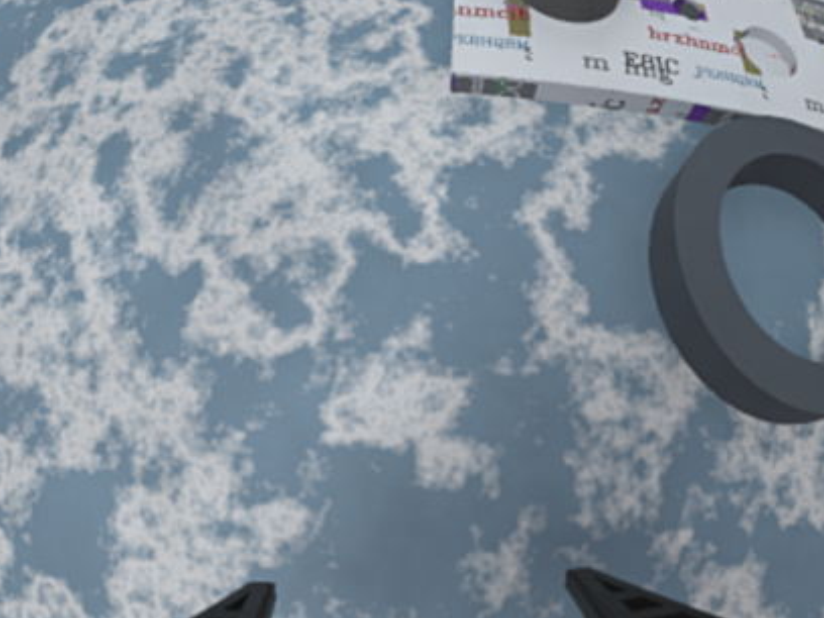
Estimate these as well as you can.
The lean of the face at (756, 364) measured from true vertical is 90°.
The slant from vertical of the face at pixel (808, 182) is 0°.
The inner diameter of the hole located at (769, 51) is 1 inch.
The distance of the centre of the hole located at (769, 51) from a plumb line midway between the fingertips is 10 inches.
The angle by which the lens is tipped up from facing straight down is 17°.
